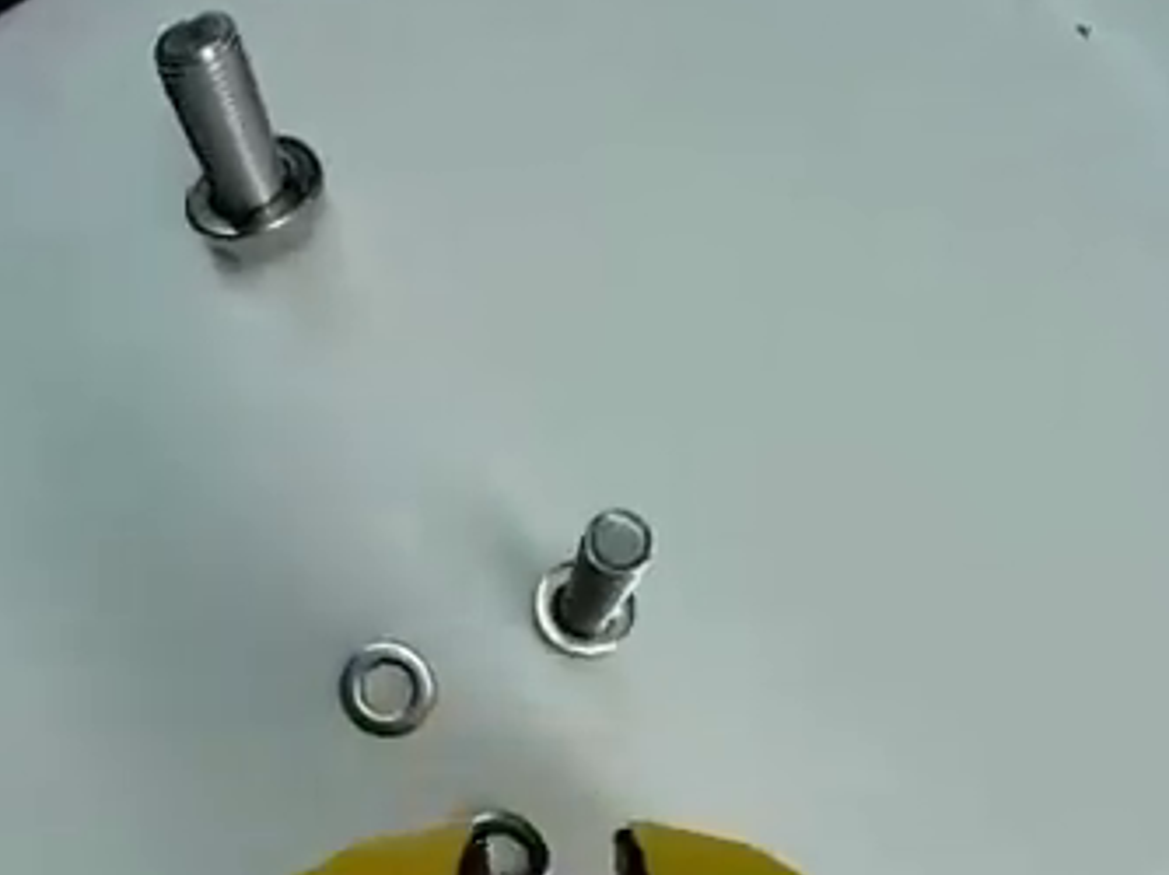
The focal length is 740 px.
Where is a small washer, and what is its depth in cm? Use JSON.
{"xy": [390, 663], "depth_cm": 14.9}
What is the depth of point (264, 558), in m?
0.156
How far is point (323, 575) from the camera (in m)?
0.154
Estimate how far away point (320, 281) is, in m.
0.179
